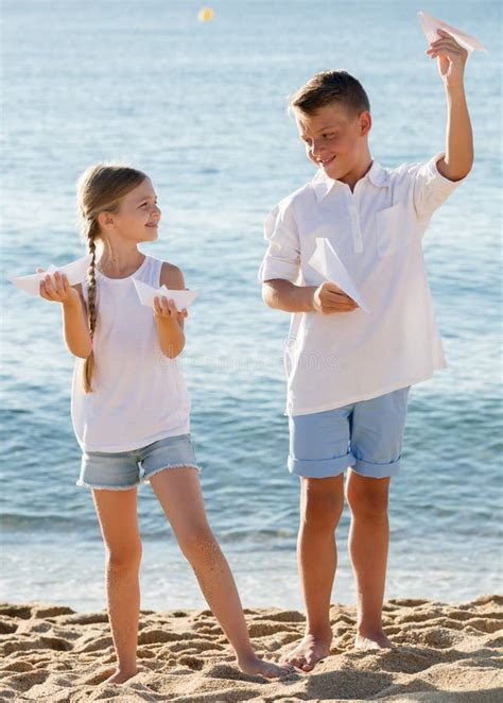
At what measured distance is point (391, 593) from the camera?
33.4ft

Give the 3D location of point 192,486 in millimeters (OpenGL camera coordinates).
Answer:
(-180, -414, -6100)

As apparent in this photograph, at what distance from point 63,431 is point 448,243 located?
11.1m

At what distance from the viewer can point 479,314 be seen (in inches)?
779

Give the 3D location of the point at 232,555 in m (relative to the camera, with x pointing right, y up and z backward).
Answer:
(-0.10, -1.14, -11.11)

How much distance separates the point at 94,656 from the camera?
7.30m

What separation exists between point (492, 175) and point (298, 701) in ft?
93.1

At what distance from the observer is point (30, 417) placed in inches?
592

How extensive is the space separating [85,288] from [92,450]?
51 cm

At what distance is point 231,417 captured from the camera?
1498cm

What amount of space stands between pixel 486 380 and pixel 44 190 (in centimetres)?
1773

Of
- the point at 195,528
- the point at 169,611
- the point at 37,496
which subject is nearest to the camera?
the point at 195,528

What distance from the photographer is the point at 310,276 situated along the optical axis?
6.33 m

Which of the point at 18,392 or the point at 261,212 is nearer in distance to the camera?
the point at 18,392

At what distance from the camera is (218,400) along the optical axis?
51.3 feet

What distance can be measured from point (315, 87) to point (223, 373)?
11132mm

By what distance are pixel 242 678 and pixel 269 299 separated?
1.20 m

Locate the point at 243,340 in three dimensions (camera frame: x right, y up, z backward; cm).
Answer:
(-7, 10, -1827)

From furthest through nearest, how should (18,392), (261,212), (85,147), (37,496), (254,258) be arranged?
1. (85,147)
2. (261,212)
3. (254,258)
4. (18,392)
5. (37,496)

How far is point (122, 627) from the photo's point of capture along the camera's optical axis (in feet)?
21.0

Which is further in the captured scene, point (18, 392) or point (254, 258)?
point (254, 258)

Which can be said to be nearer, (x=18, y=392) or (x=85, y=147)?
(x=18, y=392)

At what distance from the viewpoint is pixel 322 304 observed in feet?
19.5
